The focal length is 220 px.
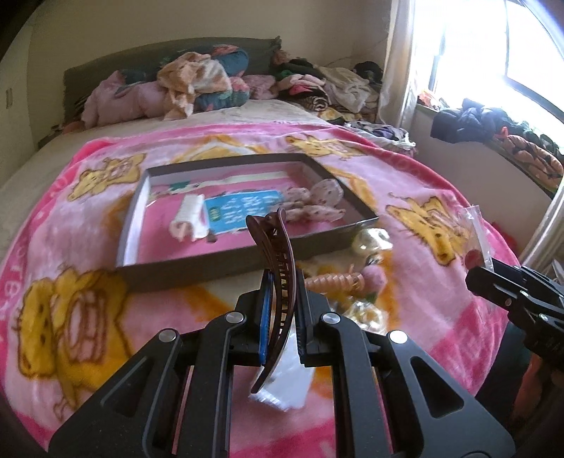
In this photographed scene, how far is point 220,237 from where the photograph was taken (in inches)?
10.01

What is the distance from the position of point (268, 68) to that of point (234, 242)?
2.020 meters

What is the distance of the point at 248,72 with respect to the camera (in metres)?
1.569

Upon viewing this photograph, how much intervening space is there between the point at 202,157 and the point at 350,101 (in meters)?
1.531

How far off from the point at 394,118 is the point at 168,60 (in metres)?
1.860

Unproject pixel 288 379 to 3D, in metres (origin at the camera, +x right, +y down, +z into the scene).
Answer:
(0.005, 0.116, 0.132)

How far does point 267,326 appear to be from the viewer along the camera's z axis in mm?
79

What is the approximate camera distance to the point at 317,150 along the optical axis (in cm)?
54.6

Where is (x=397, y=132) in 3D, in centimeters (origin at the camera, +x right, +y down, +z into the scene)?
(86.7, -68.5, 134.6)

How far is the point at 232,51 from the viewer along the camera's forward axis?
1048 millimetres

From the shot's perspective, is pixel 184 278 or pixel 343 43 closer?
pixel 184 278

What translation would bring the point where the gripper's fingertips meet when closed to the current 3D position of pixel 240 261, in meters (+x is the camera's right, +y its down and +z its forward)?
(-0.038, 0.001, 0.073)

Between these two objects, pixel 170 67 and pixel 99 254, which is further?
pixel 170 67

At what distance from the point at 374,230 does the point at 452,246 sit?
0.600 ft

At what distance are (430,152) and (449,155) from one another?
196mm

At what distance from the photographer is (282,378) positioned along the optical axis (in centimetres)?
13.3

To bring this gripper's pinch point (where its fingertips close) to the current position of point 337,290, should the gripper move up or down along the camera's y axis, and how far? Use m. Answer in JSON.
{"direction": "down", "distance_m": 0.026}

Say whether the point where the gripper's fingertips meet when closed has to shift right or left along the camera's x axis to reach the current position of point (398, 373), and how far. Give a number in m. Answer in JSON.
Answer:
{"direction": "right", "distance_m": 0.037}

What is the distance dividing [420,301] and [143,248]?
0.337 meters

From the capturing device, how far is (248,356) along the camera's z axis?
0.217 ft

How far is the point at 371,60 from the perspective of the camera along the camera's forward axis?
63.02 inches

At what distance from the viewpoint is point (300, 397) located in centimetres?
12.2

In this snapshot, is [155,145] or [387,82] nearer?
[155,145]

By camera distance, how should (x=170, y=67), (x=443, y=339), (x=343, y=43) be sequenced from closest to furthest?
(x=443, y=339), (x=170, y=67), (x=343, y=43)

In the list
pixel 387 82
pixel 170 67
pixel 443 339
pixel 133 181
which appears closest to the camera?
pixel 443 339

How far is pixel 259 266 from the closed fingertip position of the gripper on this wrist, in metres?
0.092

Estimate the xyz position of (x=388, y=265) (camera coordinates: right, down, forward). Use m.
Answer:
(0.134, 0.051, 0.244)
